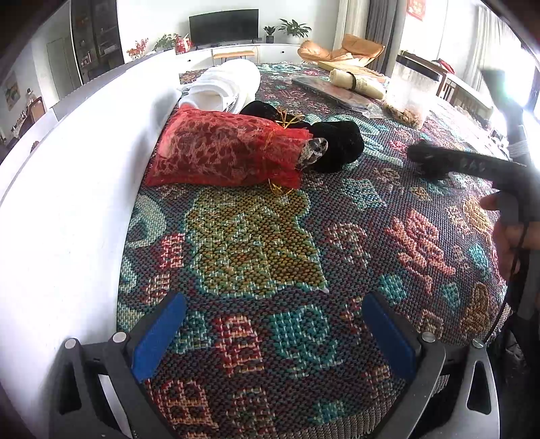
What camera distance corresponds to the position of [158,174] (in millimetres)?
149

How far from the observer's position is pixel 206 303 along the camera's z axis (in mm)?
110

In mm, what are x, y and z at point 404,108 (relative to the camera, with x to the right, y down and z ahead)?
(216, -202, 247)

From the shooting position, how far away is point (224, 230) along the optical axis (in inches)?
5.43

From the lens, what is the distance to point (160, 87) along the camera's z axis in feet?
0.634

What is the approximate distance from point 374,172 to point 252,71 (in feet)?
0.714

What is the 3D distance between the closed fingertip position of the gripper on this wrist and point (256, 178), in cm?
7.8

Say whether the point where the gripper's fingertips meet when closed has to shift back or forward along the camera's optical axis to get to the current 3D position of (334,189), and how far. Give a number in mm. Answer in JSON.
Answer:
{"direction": "forward", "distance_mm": 34}

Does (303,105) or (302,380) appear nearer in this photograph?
(302,380)

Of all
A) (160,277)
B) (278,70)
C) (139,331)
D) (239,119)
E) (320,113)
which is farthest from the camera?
(278,70)

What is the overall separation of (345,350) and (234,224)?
0.349ft

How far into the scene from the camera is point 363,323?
0.347ft

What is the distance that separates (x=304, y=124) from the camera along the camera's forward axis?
153mm

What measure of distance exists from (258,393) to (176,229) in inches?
4.62

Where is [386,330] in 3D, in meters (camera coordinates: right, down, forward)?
(0.051, 0.044, 0.076)

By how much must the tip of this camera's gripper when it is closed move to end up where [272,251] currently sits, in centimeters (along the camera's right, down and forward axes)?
(0.0, -2.3, 0.0)

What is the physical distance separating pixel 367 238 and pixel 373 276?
29 millimetres

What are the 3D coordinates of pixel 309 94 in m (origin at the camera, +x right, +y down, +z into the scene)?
(0.063, -0.239, 0.299)

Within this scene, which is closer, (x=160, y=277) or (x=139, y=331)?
(x=139, y=331)

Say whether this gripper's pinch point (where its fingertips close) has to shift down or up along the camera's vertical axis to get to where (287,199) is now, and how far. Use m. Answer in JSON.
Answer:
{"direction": "up", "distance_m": 0.060}

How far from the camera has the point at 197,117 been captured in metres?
0.138

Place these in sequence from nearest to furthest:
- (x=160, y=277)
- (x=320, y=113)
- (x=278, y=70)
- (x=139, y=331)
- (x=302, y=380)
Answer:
(x=139, y=331)
(x=302, y=380)
(x=160, y=277)
(x=320, y=113)
(x=278, y=70)

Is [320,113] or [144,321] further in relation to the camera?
[320,113]

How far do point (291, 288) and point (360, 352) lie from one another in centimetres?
5.6

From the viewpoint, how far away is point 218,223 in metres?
0.141

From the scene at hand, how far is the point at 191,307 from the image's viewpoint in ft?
0.353

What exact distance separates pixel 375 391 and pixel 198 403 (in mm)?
98
